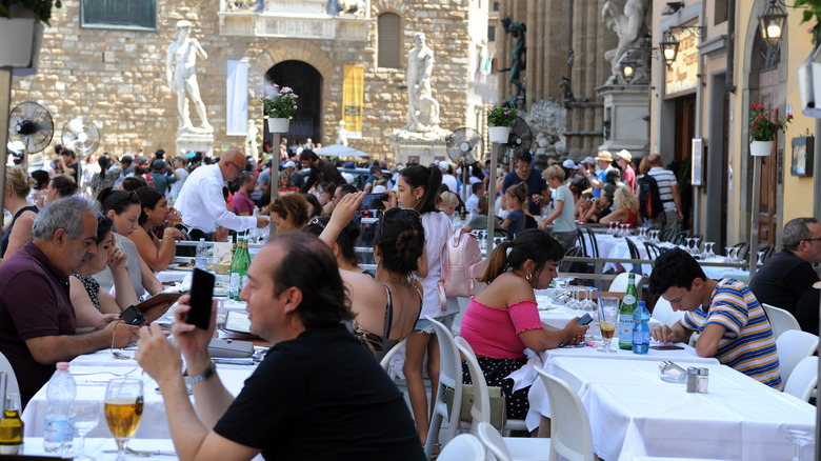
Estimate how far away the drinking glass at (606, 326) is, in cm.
486.7
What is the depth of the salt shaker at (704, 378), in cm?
381.6
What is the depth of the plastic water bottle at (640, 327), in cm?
463.3
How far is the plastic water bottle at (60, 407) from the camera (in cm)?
263.7
